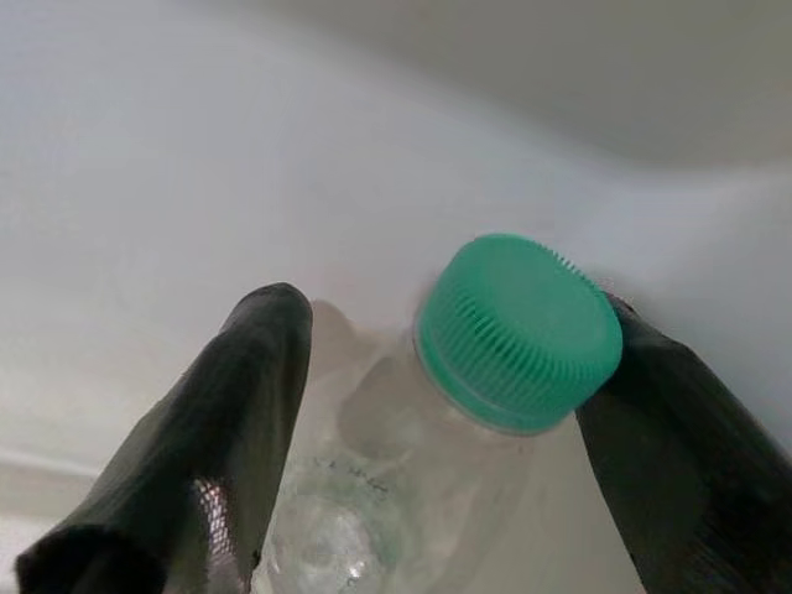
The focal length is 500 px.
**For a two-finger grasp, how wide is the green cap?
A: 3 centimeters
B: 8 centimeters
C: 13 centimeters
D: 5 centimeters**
A

